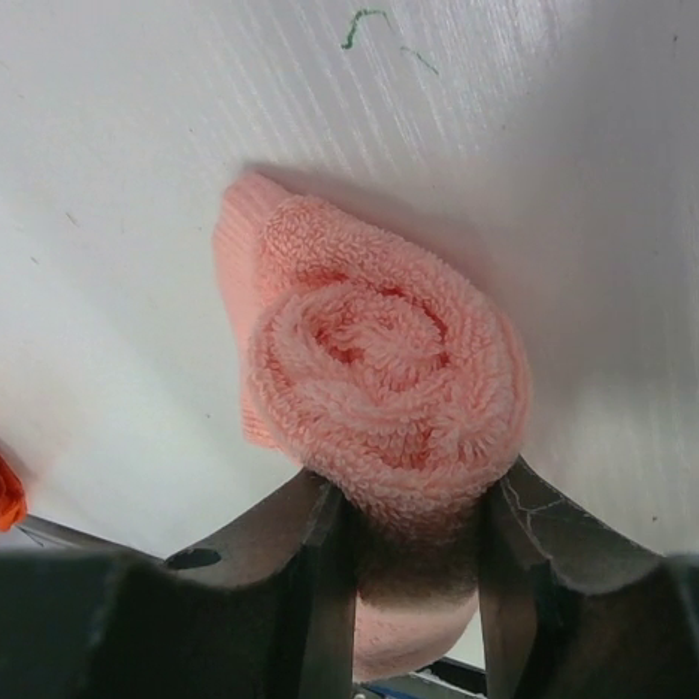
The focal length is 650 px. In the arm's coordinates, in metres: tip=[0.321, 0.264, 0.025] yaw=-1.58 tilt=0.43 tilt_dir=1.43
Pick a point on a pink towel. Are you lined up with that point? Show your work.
Pink towel: at (383, 359)
Where the gripper would land: (455, 369)
Error right in the picture ~ -0.005 m
Error up in the picture ~ 0.029 m
Picture right, in the arm's axes = (cos(yaw), sin(yaw)) = (cos(-1.58), sin(-1.58)) = (-0.009, -1.000)
Picture up, in the arm's axes = (-sin(yaw), cos(yaw)) = (1.000, -0.009)
Move = error right * picture right + error up * picture up = -0.005 * (-0.009, -1.000) + 0.029 * (1.000, -0.009) = (0.029, 0.005) m
New position = tip + move = (0.321, 0.264) + (0.029, 0.005) = (0.350, 0.269) m
Length of the move = sqrt(0.029**2 + 0.005**2) = 0.029 m
Lined up (within 0.02 m)? 0.029 >= 0.02, so no
